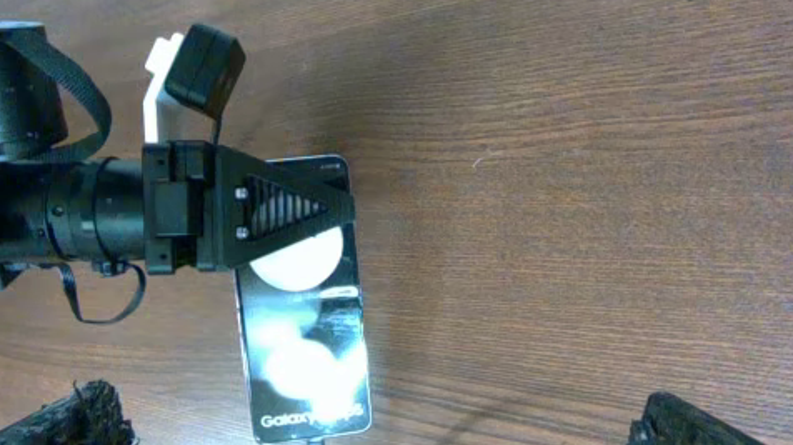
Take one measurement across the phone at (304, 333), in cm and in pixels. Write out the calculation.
Physical span ≈ 7.5 cm
Edge pixels: (242, 341), (362, 327)
Span in pixels = sqrt((362 - 242)^2 + (341 - 327)^2) = 121 px
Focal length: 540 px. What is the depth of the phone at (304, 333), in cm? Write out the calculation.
Depth = focal length * physical span / span in pixels = 540 * 7.5 / 121 = 33.5 cm
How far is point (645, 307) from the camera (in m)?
0.276
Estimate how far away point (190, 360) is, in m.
0.423
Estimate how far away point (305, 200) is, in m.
0.302
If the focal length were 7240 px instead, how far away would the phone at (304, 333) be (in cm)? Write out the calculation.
Depth = focal length * physical span / span in pixels = 7240 * 7.5 / 121 = 448.8 cm
